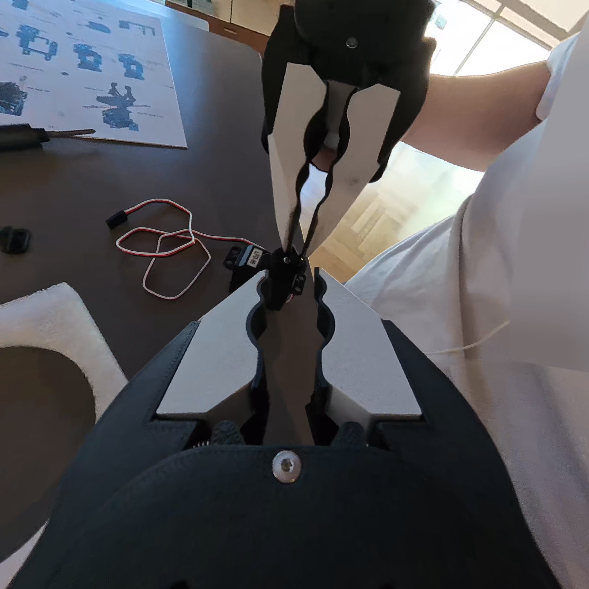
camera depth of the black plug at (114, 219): 179 millimeters
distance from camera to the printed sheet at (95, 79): 253 millimeters
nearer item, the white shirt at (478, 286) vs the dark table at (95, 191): The white shirt
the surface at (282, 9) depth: 136 millimeters
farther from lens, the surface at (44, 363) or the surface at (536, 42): The surface at (536, 42)
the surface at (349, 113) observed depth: 134 millimeters
